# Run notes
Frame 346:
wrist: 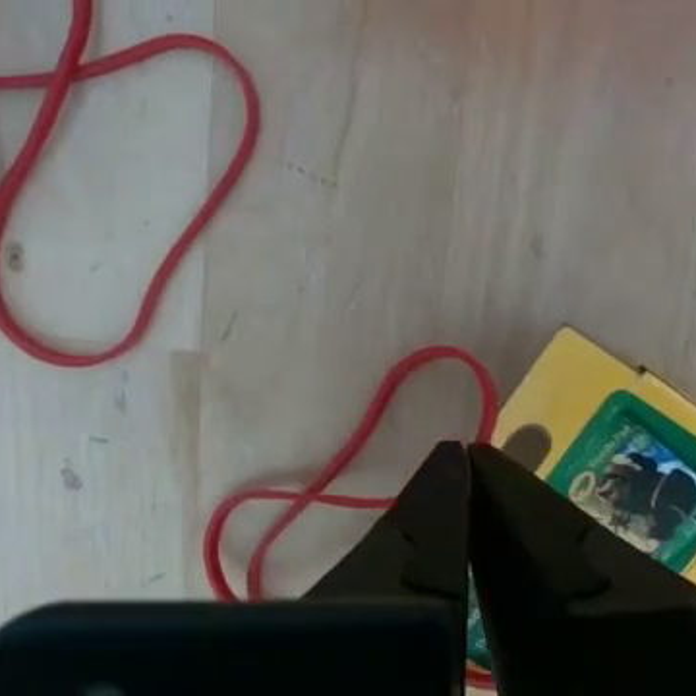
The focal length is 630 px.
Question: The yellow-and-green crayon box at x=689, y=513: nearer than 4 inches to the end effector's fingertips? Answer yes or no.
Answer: Yes.

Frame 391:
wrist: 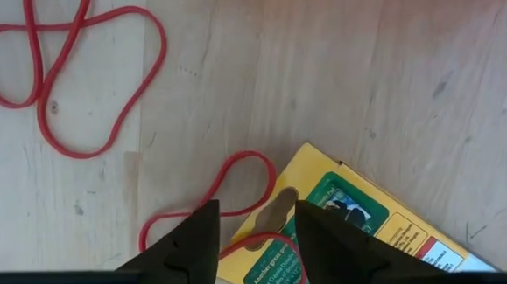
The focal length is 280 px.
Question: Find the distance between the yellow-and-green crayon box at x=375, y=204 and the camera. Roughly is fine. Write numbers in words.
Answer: Five inches.

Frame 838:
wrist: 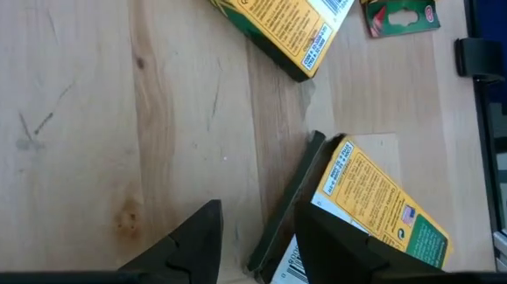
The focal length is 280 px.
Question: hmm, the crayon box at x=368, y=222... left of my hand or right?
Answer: Right.

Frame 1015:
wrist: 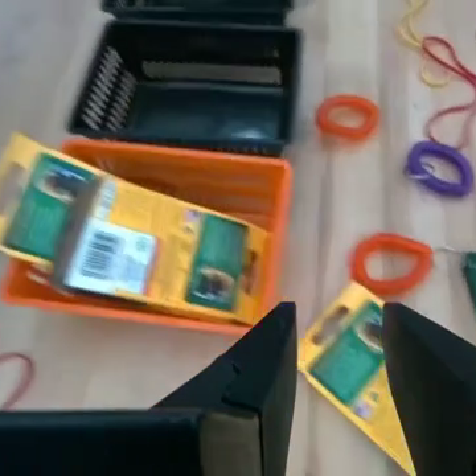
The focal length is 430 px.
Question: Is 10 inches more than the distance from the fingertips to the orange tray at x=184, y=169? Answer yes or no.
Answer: Yes.

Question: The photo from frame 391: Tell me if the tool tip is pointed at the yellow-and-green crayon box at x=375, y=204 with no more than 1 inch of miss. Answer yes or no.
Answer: No.

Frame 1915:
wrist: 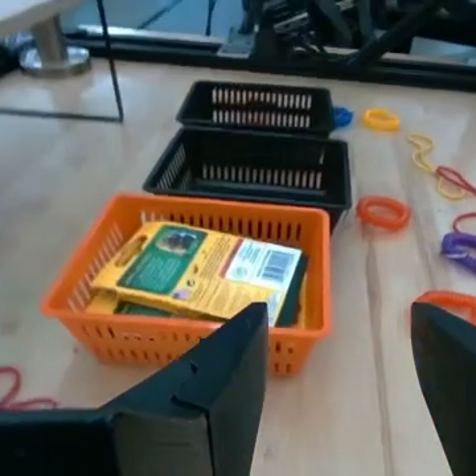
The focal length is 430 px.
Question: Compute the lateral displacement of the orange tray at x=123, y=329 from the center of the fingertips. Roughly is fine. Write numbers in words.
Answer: Left four inches.

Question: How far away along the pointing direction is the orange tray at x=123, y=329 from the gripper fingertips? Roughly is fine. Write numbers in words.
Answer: Four inches.

